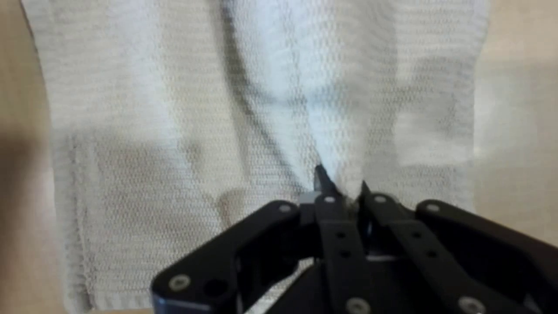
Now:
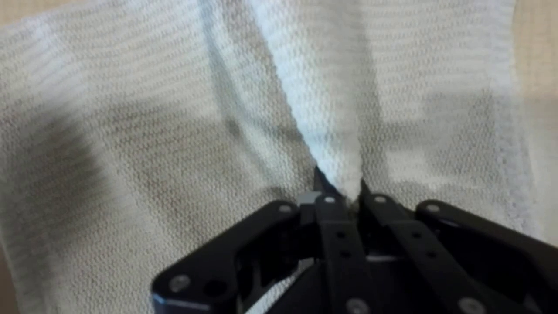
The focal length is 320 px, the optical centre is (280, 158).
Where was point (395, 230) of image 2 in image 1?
on the gripper
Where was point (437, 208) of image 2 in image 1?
on the gripper
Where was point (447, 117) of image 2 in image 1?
out of view
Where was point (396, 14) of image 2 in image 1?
out of view
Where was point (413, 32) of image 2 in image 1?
out of view
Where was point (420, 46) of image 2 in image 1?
out of view
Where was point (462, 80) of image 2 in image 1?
out of view
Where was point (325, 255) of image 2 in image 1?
on the gripper
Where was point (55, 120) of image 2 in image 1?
out of view
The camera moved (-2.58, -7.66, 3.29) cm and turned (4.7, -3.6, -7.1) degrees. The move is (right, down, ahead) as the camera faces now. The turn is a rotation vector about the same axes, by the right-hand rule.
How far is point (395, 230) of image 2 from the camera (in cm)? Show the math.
In image 1: it moves with the camera, so can't triangulate
Estimated depth: about 10.0 cm
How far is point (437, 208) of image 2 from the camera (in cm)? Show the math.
In image 1: it moves with the camera, so can't triangulate
Estimated depth: about 11.9 cm
